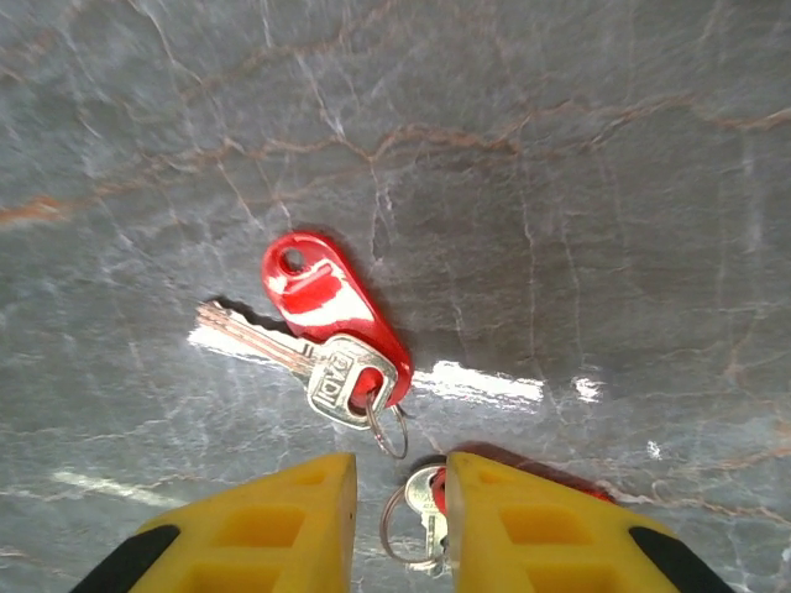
distance from fingertips to the small key located at 420,519?
A: 3 cm
B: 5 cm
C: 9 cm
-> B
Compute the distance along the gripper's forward axis from the finger tips to the red-tagged key located at 324,309.
A: 7 cm
B: 3 cm
-> B
hand lined up w/ the red-tagged key located at 324,309 to within 1 cm?
A: No
B: Yes
-> A
